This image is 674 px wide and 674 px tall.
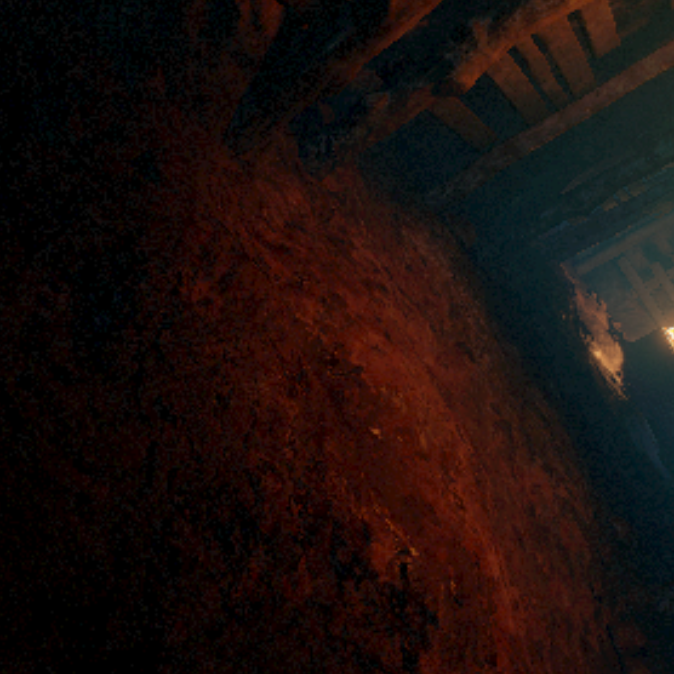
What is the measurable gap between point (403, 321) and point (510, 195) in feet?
15.0

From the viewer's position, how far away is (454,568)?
4004mm

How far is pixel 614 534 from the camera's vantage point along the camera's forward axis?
7.57m

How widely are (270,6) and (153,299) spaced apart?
6.54 ft

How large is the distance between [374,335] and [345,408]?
72cm

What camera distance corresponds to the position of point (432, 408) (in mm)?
4867

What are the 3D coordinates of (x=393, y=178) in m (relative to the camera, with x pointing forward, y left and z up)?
(7.91, -0.56, 1.65)

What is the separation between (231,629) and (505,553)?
9.92 feet

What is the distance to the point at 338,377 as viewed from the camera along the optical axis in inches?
171

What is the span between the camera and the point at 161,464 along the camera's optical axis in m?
2.74

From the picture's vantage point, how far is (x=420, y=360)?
5820mm

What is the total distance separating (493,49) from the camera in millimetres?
5134

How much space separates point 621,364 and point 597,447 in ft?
21.6

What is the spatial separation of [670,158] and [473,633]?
8.41m

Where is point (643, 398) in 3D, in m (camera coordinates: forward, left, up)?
(15.37, -5.70, -1.08)

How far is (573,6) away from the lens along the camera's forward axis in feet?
16.3

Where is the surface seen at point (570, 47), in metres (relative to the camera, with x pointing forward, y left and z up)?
(6.51, -1.95, 2.46)

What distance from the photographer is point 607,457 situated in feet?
31.5
